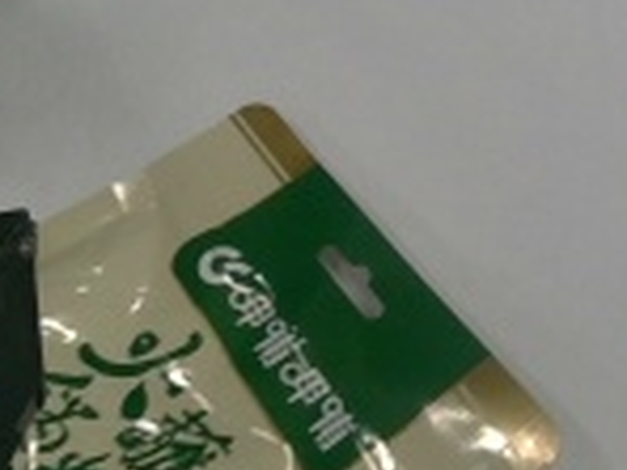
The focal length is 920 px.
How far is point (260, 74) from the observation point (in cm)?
27.6

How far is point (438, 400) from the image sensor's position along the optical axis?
0.20m

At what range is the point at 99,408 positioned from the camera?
0.21 m

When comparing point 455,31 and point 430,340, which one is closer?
point 430,340

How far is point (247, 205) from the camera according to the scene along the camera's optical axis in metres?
0.24

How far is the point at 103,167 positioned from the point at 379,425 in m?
0.11

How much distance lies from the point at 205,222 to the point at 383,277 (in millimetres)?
51

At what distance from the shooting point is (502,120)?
262 mm

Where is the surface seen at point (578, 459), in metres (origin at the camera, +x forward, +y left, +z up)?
(0.209, -0.059, -0.050)

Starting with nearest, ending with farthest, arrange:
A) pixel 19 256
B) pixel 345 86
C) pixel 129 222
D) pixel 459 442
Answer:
1. pixel 19 256
2. pixel 459 442
3. pixel 129 222
4. pixel 345 86

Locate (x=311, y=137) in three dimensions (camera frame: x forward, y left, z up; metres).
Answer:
(0.262, 0.001, 0.028)

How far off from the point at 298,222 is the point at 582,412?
83 mm

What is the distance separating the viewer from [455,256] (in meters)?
0.24

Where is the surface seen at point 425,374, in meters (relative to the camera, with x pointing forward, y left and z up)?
(0.207, -0.025, -0.031)

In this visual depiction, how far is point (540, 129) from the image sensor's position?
26.0cm

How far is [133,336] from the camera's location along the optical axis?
0.740 feet

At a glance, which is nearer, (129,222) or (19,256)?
(19,256)

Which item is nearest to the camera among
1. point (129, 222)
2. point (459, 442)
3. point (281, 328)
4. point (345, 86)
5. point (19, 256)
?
point (19, 256)

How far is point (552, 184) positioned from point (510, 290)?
0.117 ft

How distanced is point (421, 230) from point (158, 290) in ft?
0.23

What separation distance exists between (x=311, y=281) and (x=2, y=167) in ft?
0.33

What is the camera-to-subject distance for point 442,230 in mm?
243
